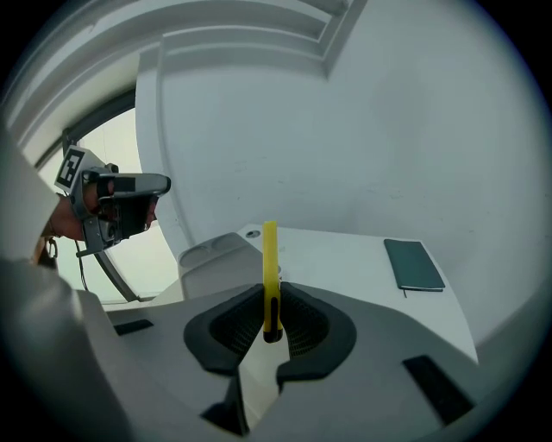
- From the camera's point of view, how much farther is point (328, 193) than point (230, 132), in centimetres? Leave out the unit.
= 28.3
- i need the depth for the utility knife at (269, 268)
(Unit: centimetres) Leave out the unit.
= 11.2
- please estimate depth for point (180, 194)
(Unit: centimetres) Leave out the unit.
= 52.6
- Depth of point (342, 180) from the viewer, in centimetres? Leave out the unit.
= 74.2
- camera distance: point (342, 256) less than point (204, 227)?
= yes
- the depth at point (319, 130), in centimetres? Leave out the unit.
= 65.6
